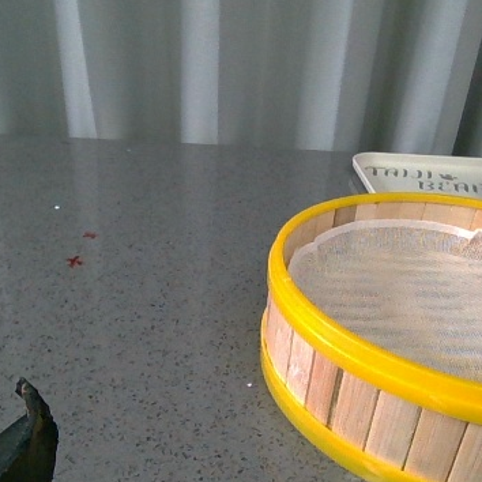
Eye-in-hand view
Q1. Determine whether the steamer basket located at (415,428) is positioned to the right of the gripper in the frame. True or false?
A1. True

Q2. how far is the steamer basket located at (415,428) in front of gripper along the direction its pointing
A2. Close to 8.7 centimeters.

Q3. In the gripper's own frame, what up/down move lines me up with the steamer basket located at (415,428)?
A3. It's 8.1 centimeters down in the gripper's frame.

